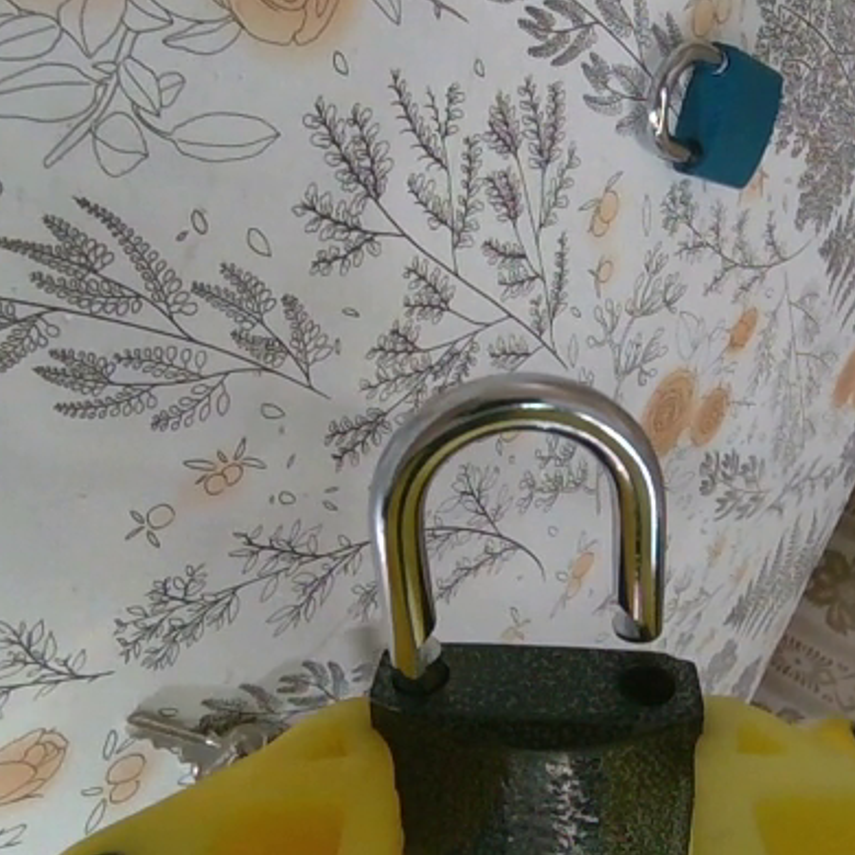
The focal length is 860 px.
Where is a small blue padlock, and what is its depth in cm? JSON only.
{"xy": [731, 108], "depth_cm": 24.8}
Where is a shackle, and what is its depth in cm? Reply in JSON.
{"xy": [487, 406], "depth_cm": 7.4}
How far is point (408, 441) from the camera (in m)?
0.08
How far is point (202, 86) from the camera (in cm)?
14.2
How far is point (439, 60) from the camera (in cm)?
17.8
